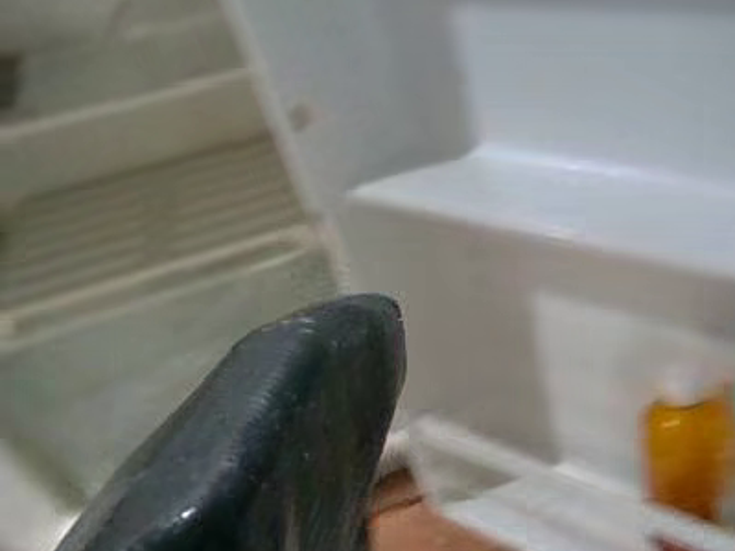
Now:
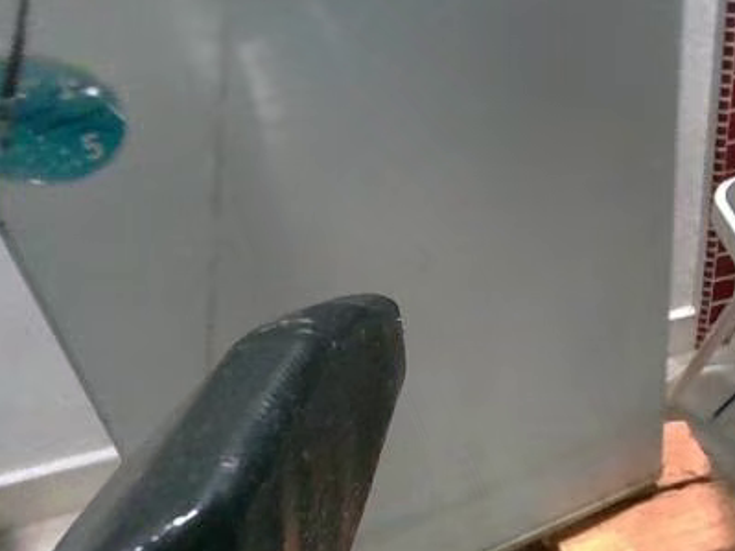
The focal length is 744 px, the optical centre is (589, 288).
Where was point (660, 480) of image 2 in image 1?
hidden
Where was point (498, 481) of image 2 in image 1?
hidden
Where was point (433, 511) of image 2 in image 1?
hidden
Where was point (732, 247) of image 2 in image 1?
hidden
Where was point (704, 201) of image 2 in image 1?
hidden
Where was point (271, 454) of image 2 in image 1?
on the gripper
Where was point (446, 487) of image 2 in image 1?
hidden
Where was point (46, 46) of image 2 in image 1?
out of view
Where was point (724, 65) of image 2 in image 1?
hidden
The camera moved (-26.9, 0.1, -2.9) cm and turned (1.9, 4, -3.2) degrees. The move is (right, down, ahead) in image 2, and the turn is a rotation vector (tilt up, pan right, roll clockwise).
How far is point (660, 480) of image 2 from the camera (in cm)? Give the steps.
In image 1: hidden, so can't triangulate
Estimated depth ≈ 87.1 cm
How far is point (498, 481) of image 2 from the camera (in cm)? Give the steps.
In image 1: hidden, so can't triangulate
Estimated depth ≈ 73.7 cm
